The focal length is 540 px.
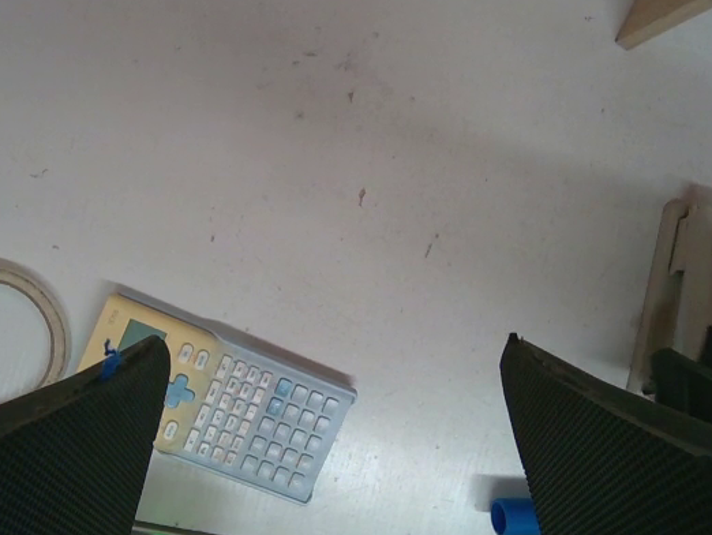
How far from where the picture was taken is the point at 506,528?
347 mm

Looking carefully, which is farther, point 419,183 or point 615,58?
point 615,58

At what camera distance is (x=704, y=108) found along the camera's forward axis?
15.31 inches

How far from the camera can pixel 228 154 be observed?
1.076 ft

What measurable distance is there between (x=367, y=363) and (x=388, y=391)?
2.3 centimetres

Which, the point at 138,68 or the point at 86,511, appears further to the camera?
the point at 138,68

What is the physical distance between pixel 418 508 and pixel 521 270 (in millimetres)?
177

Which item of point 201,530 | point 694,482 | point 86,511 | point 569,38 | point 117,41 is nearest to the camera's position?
point 694,482

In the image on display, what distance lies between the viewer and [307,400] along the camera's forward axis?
0.330m

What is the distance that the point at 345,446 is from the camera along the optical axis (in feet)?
1.147

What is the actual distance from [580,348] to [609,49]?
206 millimetres

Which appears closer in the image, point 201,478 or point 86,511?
point 86,511

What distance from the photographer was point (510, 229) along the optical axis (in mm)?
365

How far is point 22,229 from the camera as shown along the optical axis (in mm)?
307

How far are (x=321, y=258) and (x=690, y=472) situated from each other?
280mm

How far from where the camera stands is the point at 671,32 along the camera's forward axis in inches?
15.01

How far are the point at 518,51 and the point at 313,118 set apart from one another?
5.73 inches

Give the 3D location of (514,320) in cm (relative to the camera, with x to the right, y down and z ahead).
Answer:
(10.8, 3.6, 36.9)

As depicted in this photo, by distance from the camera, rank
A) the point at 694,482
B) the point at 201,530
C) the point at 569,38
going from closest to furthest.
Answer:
the point at 694,482
the point at 201,530
the point at 569,38

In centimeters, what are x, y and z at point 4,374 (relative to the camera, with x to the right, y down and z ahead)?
(-20.8, 6.3, 30.7)

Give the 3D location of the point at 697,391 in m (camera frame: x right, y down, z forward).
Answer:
(0.187, 0.068, 0.295)

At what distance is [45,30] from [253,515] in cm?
32.0

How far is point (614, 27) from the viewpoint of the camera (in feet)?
1.224
